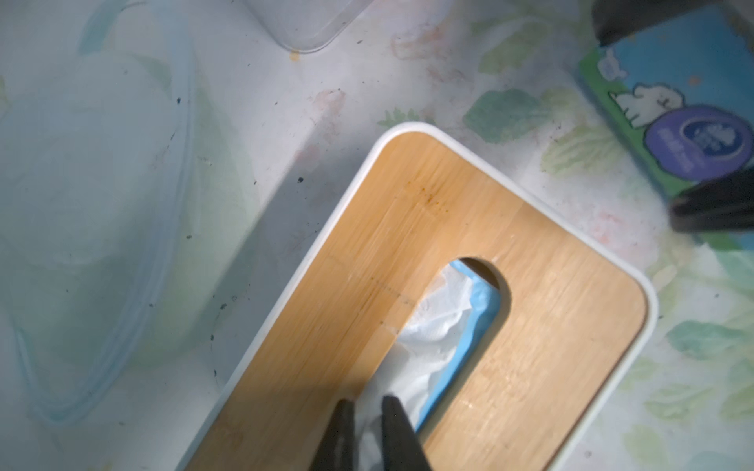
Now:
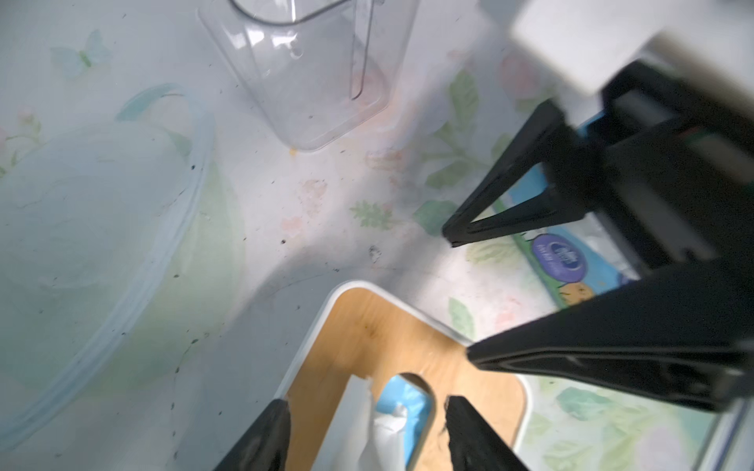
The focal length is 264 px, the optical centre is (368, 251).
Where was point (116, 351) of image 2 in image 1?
[147, 323]
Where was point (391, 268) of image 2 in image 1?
hidden
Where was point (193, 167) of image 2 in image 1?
[179, 101]
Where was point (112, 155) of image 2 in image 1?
[85, 102]
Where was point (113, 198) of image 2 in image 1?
[101, 155]
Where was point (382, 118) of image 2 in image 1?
out of view
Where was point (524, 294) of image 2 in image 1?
[626, 206]
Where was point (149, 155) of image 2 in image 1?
[125, 95]
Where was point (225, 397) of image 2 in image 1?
hidden
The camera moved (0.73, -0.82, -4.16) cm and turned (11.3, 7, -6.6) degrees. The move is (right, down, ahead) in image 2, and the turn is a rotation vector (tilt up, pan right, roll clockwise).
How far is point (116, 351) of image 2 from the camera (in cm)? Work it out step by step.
In image 1: (147, 323)
Lens distortion: small, but non-square pixels can throw off triangulation
Depth by eye ≈ 18.6 cm
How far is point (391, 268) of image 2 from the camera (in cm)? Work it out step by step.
In image 1: hidden, so can't triangulate
Depth by eye ≈ 21.3 cm
